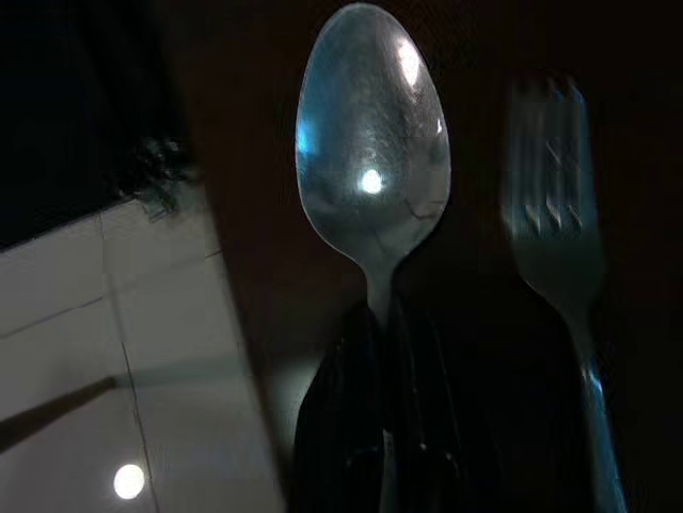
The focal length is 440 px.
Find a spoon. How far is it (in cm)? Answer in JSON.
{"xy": [371, 140], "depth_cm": 10.8}
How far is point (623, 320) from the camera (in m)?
0.100
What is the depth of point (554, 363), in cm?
9.9
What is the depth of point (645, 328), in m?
0.116
